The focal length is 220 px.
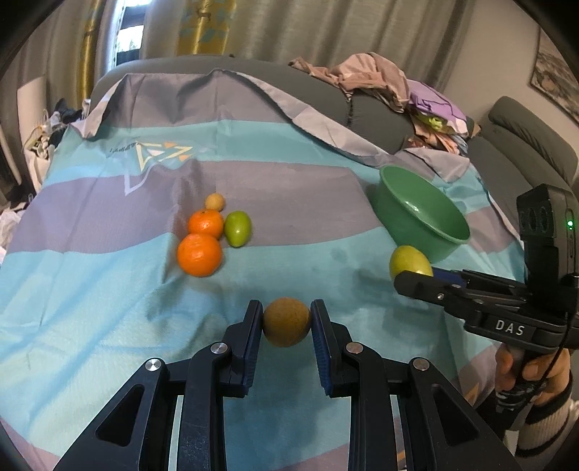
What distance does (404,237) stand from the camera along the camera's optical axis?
0.305m

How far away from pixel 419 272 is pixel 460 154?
0.882 m

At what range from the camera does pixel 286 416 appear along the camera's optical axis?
14.3 centimetres

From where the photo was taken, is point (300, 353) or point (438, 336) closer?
point (300, 353)

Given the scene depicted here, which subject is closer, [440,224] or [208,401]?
[208,401]

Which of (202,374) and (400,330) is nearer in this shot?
(202,374)

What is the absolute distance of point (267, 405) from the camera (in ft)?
0.479

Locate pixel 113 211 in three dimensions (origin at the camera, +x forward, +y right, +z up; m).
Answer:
(0.238, -0.244, 0.051)

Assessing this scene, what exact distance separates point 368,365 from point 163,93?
0.608 m

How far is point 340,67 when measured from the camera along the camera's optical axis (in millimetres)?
515

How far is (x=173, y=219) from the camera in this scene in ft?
0.741

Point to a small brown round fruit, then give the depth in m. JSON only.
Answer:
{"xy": [286, 321], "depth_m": 0.106}

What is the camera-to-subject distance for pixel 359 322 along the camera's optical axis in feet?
0.653

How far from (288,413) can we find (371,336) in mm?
109

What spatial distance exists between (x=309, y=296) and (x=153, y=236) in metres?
0.186

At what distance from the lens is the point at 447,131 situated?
0.591 m

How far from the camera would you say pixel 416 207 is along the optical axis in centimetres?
42.2

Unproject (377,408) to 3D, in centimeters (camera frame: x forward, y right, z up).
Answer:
(4.8, 2.5, -4.6)
